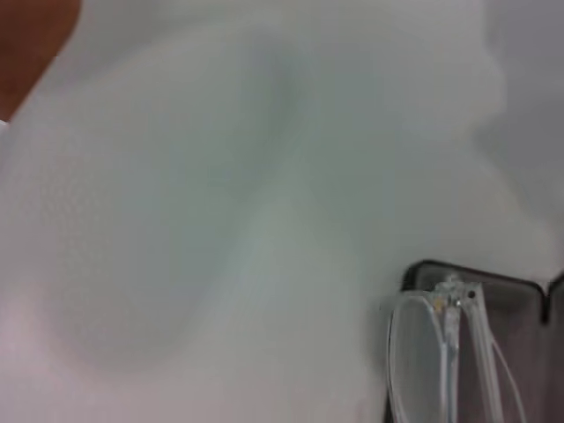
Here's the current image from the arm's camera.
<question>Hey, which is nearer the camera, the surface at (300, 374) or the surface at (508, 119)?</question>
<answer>the surface at (300, 374)</answer>
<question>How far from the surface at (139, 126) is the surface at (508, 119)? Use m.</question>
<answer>roughly 0.213 m</answer>
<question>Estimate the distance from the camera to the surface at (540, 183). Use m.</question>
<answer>roughly 0.316 m</answer>
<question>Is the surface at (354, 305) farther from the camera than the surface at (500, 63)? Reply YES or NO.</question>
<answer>NO</answer>
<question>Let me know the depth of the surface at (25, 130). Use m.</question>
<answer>roughly 0.264 m</answer>
